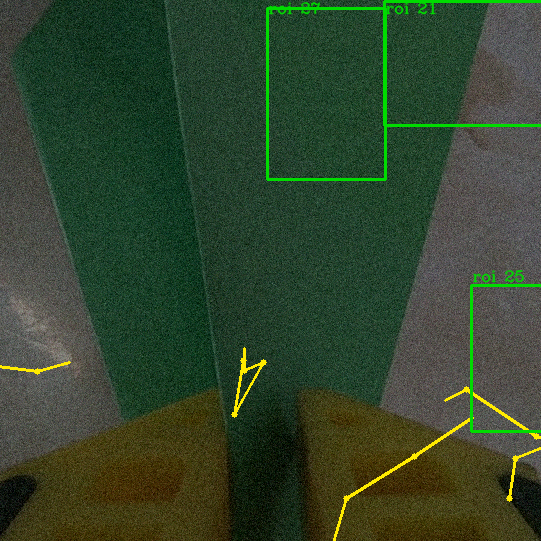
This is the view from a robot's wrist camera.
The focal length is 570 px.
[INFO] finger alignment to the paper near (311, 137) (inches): 0 right / 1 up
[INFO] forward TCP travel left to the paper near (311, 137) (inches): 2
